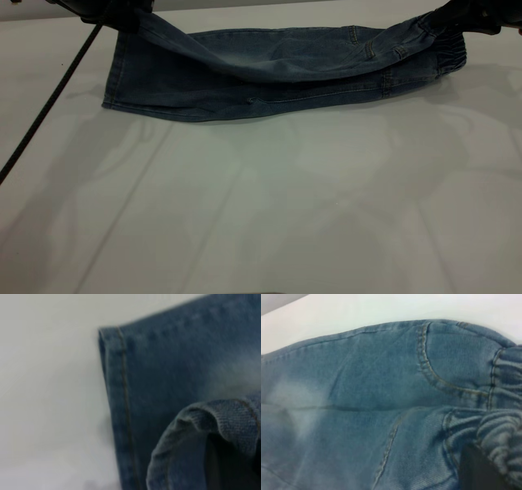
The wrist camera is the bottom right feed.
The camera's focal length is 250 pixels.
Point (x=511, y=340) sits 209 mm from the camera.
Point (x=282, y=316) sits 445 mm from the camera.
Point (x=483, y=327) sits 226 mm from the camera.
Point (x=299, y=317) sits 410 mm from the camera.
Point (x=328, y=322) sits 359 mm from the camera.
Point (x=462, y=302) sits 244 mm from the camera.
